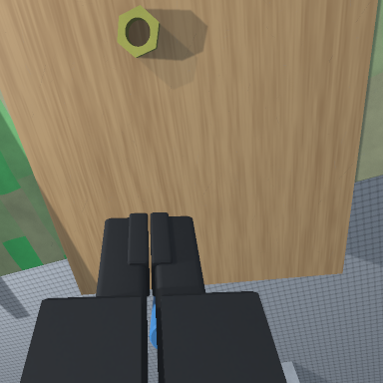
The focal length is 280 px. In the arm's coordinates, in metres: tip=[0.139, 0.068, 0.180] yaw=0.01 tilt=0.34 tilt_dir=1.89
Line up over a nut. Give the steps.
Nut: at (126, 26)
Going straight down, the gripper lands at: (169, 112)
Gap right in the image ≈ -0.041 m
Gap up in the image ≈ 0.083 m
Image right, in the arm's axes = (cos(yaw), sin(yaw)) = (cos(0.01), sin(0.01)) = (1.000, 0.010)
Image up, in the arm's axes = (-sin(yaw), cos(yaw)) = (-0.010, 1.000)
Move = gap right × image right + gap up × image up = -0.041 × (1.000, 0.010) + 0.083 × (-0.010, 1.000) = (-0.042, 0.083) m
Target = tip + move = (0.139, 0.068) + (-0.042, 0.083) = (0.097, 0.151) m
Distance to move = √((-0.042)² + 0.083²) = 0.093 m
Lined up already (within 0.02 m)? 0.093 ≥ 0.02, so no
